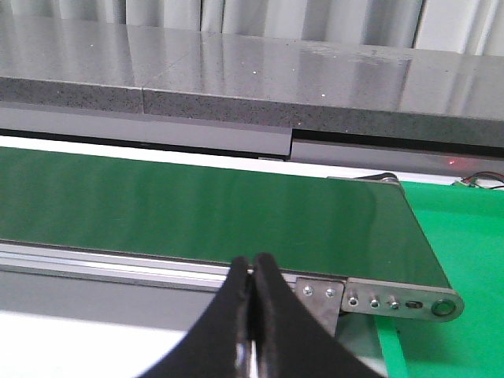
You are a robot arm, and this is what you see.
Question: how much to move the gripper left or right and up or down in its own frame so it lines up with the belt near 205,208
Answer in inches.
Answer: Left by 1.7 in, down by 2.8 in

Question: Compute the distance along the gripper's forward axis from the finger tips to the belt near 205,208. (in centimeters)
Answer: 21.0 cm

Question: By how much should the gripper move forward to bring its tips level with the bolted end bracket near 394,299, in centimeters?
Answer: 12.6 cm

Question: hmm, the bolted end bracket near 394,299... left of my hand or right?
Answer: Right

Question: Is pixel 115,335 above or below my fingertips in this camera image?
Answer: Below

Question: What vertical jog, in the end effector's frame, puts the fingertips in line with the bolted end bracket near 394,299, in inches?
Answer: Down by 4.0 in

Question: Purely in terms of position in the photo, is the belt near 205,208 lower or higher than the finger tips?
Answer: Higher

